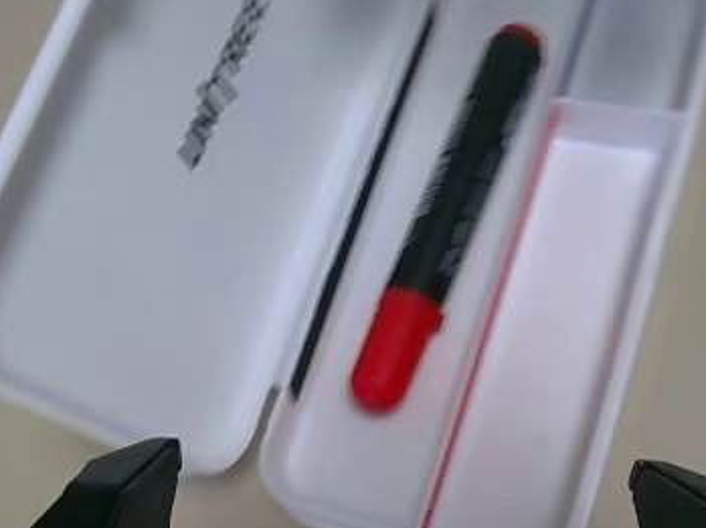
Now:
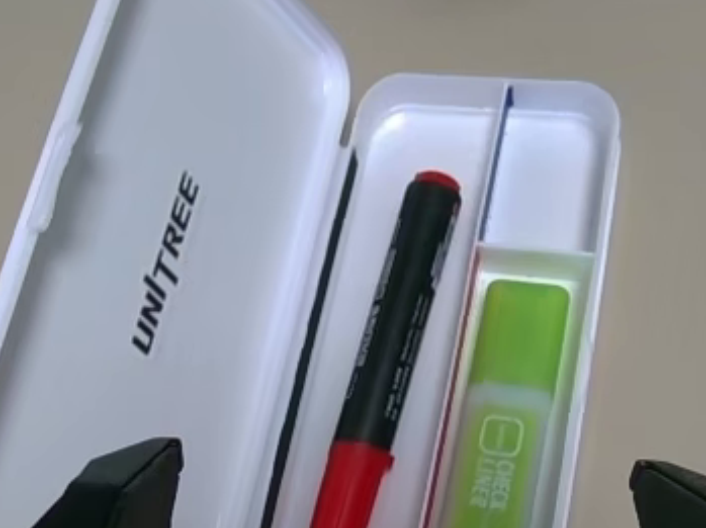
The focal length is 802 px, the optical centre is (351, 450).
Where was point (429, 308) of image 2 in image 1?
[499, 163]
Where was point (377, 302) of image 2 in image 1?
[446, 152]
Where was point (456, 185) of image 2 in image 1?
[541, 41]
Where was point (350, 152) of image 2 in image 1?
[431, 0]
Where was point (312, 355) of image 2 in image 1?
[368, 206]
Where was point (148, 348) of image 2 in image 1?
[195, 163]
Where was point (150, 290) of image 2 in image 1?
[203, 102]
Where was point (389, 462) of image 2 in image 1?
[439, 319]
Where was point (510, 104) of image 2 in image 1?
out of view
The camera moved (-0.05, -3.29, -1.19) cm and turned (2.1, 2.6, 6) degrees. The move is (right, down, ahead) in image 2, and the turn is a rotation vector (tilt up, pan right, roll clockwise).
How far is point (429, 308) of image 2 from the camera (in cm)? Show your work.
Same point in image 1: (499, 163)
Lens distortion: small
With the camera's turn undone = (499, 163) rotated by (-2.1, -2.6, -6) degrees = (431, 186)
Shift in y = 186 - 308 = -122 px
Pixels from centre = 186 - 450 = -264 px
Depth = (focal length * move down - pixels from centre * move ahead) / shift = (802 * (-3.29) - (-264) * (-1.19)) / (-122) = (-2638.58 - 314.16) / (-122) = -2952.74 / (-122) = 24.2 cm
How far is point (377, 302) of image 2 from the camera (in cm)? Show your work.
Same point in image 1: (446, 152)
Lens distortion: small
With the camera's turn undone = (446, 152) rotated by (-2.1, -2.6, -6) degrees = (379, 180)
Shift in y = 180 - 302 = -122 px
Pixels from centre = 180 - 450 = -270 px
Depth = (focal length * move down - pixels from centre * move ahead) / shift = (802 * (-3.29) - (-270) * (-1.19)) / (-122) = (-2638.58 - 321.3) / (-122) = -2959.88 / (-122) = 24.3 cm
